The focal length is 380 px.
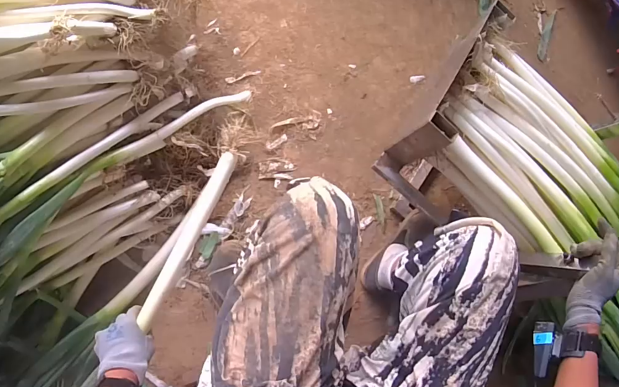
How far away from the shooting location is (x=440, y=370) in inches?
14.12

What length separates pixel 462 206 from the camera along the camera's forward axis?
0.804 metres

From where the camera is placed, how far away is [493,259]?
0.349 metres

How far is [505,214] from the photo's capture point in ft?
1.690

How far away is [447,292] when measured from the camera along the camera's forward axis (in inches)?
14.68

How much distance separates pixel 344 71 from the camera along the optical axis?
31.30 inches

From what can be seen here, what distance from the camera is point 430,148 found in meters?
0.521

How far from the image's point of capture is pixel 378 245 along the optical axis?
76.2 centimetres
